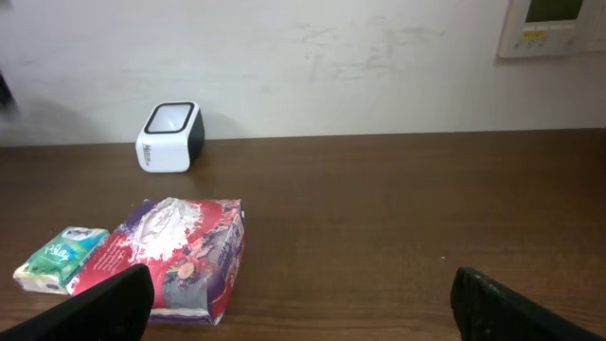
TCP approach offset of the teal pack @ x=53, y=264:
164 mm
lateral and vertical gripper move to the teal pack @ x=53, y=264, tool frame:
left 249 mm, then down 143 mm
